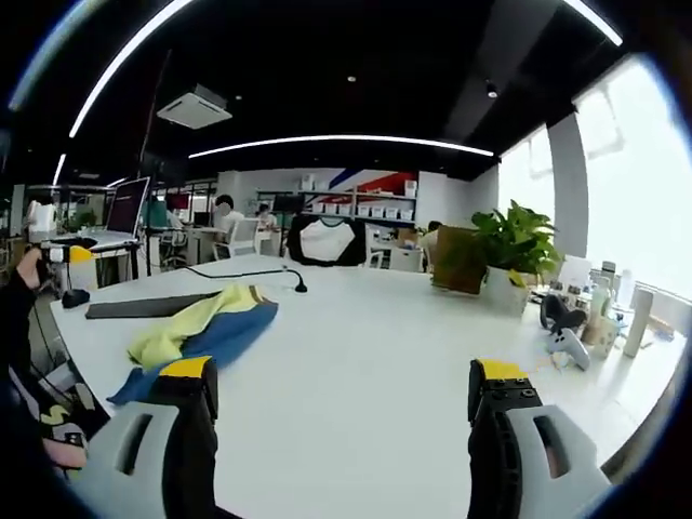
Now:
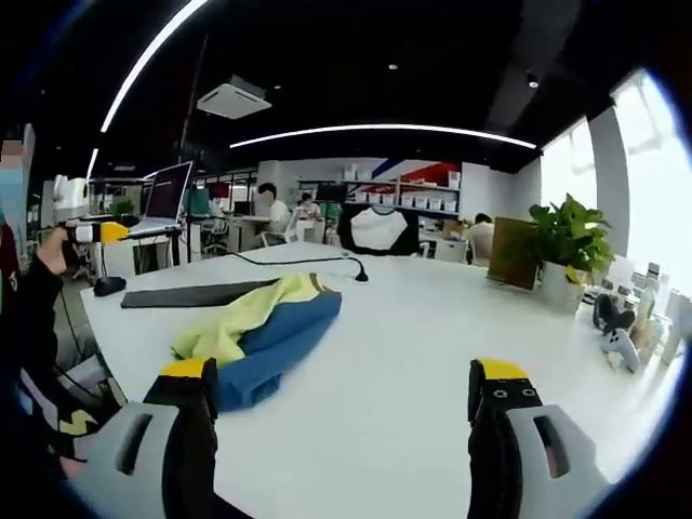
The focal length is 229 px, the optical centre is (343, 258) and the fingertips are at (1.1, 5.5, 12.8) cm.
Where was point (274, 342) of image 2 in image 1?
[208, 346]
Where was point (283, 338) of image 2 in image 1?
[215, 345]
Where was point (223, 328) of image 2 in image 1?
[166, 334]
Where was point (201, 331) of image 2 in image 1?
[149, 337]
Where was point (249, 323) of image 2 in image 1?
[189, 331]
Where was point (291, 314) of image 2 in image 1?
[226, 323]
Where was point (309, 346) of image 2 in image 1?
[237, 353]
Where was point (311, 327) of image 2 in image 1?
[241, 335]
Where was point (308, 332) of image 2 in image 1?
[237, 340]
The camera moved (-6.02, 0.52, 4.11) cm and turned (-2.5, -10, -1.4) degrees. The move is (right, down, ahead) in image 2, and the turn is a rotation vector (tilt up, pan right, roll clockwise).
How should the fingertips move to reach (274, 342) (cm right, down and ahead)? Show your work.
Same point in image 1: (208, 346)
Lens distortion: too large to triangulate
Depth: about 27.1 cm
Right of the camera: about -9.0 cm
Down from the camera: about 10.8 cm
Offset = (right, down, depth) - fingertips = (-9.0, 10.8, 27.1) - (1.1, 5.5, 12.8) = (-10.1, 5.3, 14.3) cm
Between the fingers? no
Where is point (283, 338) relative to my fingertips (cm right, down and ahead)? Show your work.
Same point in image 1: (215, 345)
Lens distortion: too large to triangulate
Depth: about 28.2 cm
Right of the camera: about -8.0 cm
Down from the camera: about 10.7 cm
Offset = (right, down, depth) - fingertips = (-8.0, 10.7, 28.2) - (1.1, 5.5, 12.8) = (-9.1, 5.2, 15.4) cm
Between the fingers? no
